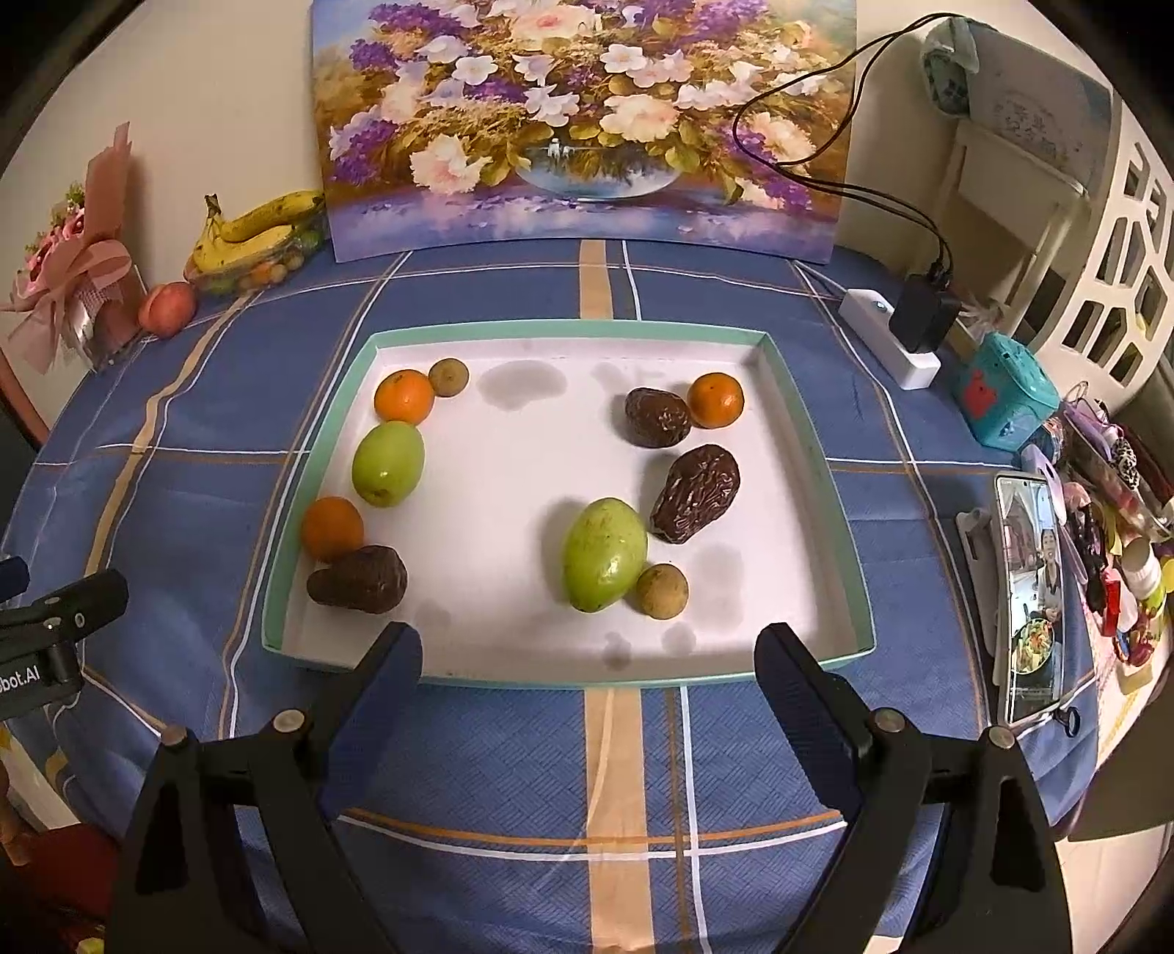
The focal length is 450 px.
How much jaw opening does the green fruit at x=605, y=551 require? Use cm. Around 3.6 cm.
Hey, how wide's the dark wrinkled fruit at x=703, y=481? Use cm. Around 3.4 cm.
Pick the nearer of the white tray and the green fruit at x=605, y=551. The green fruit.
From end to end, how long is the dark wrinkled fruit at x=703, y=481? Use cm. Around 5.6 cm.
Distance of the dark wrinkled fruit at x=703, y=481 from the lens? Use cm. Around 22.1 cm.
